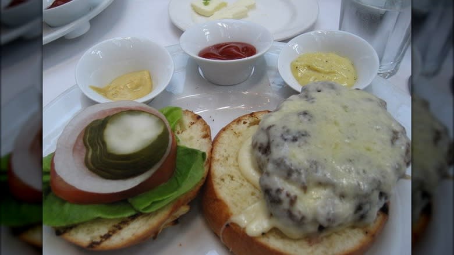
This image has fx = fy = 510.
The range from the camera to the white ceramic bowl at (334, 46) is 44.9 cm.
By my estimate, the pickle slice at (125, 144) is 31.0 cm from the camera.
Measured in 3D, the distance from the pickle slice at (125, 144) to the tomato slice at (116, 196) is 3.6 cm.
Relative to the camera, the tomato slice at (116, 196) sits at a depth of 32.0 cm.
Out of the surface at (304, 57) and the melted white cheese at (329, 158), closest to the camera is the melted white cheese at (329, 158).
